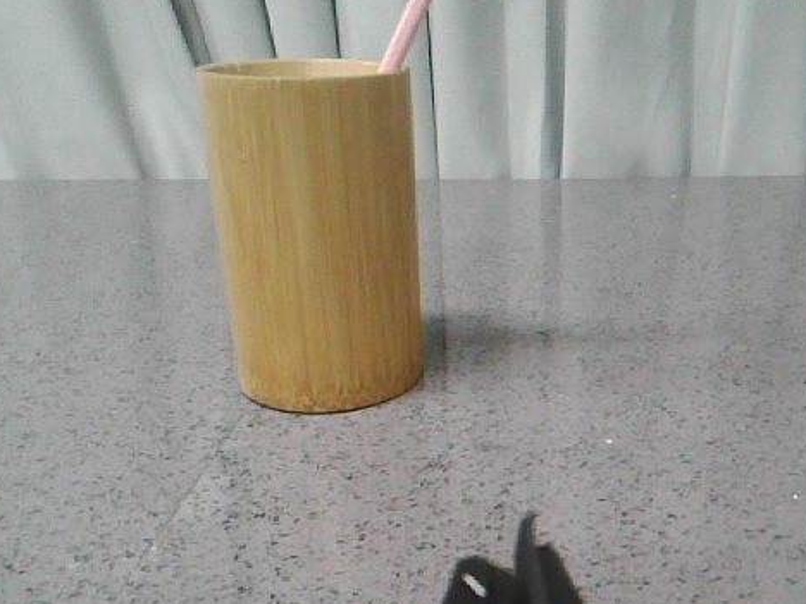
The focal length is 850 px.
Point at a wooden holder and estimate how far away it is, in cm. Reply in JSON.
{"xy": [312, 231], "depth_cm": 31.4}
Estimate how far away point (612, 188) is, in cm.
71.2
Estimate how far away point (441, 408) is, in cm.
35.2
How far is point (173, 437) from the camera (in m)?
0.334
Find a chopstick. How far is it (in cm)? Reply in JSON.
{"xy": [405, 30], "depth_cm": 31.2}
